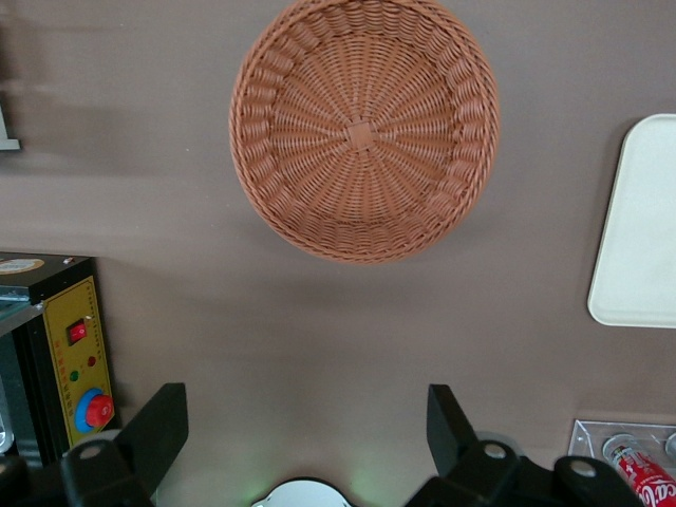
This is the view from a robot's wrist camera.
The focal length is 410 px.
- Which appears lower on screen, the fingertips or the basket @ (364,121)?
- The fingertips.
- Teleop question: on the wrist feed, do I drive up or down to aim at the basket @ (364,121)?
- Up.
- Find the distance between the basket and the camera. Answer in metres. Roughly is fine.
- 0.48 m.
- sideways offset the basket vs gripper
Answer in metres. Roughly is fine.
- 0.04 m right.
